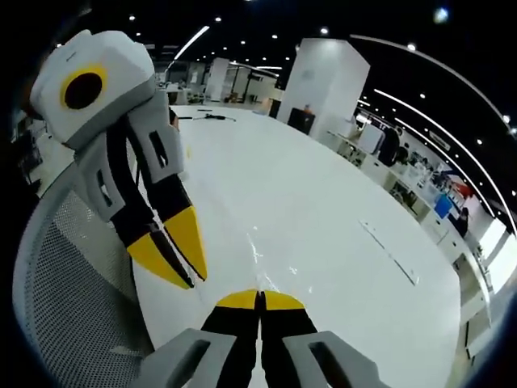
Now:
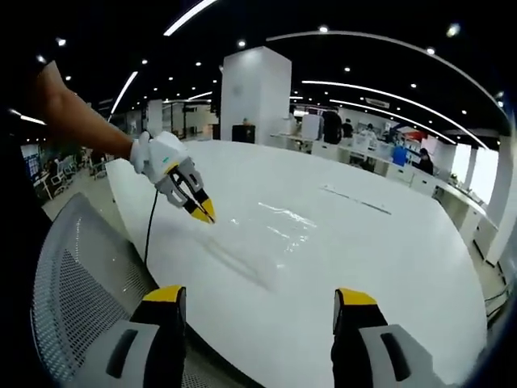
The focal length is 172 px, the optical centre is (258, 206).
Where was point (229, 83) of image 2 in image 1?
[301, 65]
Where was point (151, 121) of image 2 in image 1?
[213, 77]
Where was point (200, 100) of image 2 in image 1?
[268, 72]
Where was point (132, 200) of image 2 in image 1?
hidden
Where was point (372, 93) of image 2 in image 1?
[438, 129]
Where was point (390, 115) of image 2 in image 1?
[446, 159]
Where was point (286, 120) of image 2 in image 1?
[347, 122]
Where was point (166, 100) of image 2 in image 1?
[234, 62]
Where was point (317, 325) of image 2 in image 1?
out of view
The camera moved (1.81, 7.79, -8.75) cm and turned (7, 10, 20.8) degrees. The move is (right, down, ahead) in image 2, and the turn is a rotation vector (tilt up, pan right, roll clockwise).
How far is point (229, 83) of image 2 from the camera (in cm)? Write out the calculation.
Match in image 1: (301, 65)
Lens distortion: too large to triangulate
Depth ~ 287.1 cm
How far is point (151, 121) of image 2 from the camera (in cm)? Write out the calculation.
Match in image 1: (213, 77)
Lens distortion: too large to triangulate
Depth ~ 463.6 cm
